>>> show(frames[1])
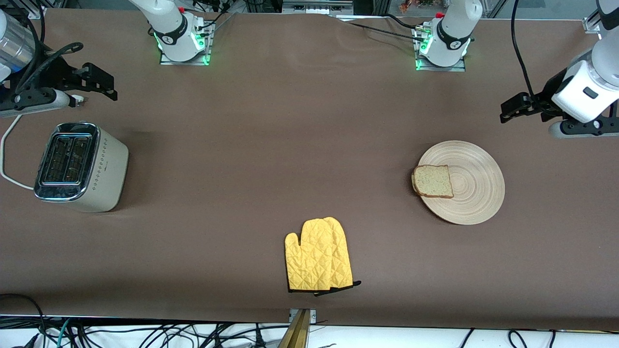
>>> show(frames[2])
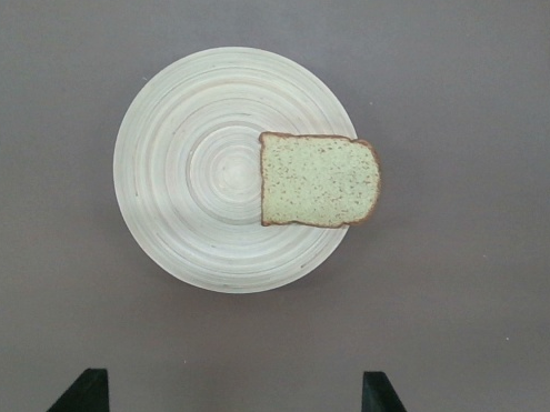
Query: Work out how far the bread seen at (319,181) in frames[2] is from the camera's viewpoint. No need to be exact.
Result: Looks like 52 cm.
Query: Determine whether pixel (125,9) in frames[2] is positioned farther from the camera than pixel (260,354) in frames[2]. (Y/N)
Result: N
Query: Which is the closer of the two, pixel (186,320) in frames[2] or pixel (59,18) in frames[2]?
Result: It looks like pixel (59,18) in frames[2] is nearer.
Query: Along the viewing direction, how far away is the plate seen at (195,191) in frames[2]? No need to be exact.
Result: Roughly 55 cm.
